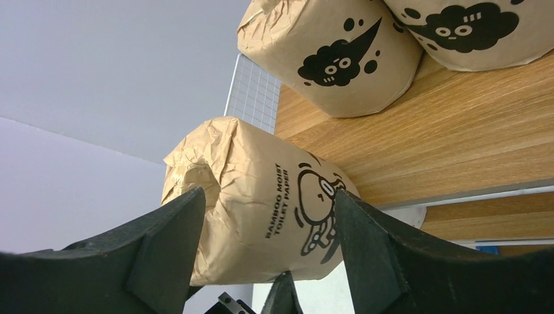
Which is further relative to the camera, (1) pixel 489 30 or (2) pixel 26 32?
(2) pixel 26 32

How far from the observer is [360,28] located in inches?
7.00

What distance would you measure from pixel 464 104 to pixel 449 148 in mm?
31

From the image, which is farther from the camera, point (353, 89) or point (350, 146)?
point (350, 146)

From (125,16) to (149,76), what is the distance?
5.56 inches

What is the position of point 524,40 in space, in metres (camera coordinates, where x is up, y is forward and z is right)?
(0.062, 0.149, 0.133)

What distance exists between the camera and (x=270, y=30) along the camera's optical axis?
0.18 m

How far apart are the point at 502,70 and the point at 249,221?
176 millimetres

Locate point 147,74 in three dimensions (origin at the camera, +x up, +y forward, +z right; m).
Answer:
(0.180, 0.618, -0.280)

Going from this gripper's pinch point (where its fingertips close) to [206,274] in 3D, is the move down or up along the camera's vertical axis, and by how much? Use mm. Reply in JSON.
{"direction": "down", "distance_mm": 43}

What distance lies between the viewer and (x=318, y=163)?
7.88 inches

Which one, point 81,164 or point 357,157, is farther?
point 81,164

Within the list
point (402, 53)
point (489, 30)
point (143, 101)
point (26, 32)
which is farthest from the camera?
point (143, 101)

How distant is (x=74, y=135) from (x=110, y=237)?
85.8 centimetres

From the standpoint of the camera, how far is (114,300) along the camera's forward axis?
6.4 cm

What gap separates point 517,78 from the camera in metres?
0.16

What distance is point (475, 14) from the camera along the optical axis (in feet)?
0.46

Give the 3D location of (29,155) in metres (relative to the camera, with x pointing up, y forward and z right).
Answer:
(0.003, 0.704, -0.618)

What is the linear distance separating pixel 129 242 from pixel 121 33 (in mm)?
585

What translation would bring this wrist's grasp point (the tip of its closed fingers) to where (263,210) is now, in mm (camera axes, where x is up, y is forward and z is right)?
(-10, -1, -3)

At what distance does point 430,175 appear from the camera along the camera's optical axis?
0.601 feet

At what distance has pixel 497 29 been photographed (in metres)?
0.15

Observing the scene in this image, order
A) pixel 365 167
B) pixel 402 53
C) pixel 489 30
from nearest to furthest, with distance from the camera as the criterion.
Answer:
pixel 489 30, pixel 402 53, pixel 365 167

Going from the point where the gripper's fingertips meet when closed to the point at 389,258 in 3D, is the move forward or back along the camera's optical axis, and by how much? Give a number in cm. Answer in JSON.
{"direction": "back", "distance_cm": 7.0}

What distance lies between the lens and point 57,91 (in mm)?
651

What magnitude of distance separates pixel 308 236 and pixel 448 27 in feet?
0.46

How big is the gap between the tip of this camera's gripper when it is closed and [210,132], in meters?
0.06
